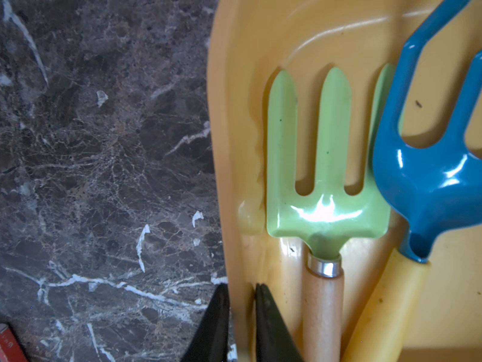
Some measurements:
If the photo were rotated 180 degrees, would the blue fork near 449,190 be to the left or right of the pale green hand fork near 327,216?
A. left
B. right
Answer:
A.
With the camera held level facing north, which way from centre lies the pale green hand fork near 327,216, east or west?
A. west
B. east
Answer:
B.
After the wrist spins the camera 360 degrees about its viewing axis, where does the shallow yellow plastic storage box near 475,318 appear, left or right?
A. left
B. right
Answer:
B.
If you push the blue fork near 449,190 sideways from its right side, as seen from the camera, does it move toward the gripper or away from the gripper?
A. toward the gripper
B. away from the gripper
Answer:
A.
